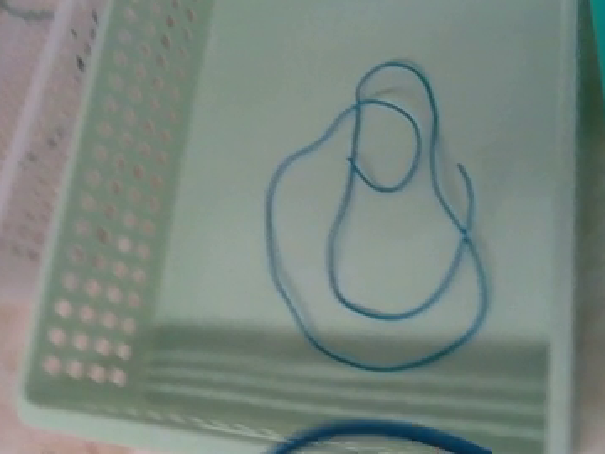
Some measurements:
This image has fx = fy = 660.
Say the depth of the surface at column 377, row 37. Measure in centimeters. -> 37.7 centimeters
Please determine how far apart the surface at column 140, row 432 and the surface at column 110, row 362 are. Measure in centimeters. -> 10.0 centimeters
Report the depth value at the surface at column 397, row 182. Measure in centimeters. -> 34.2 centimeters
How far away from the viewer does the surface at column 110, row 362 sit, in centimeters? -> 36.2 centimeters
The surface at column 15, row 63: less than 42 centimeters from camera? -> nope
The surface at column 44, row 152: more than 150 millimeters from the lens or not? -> yep
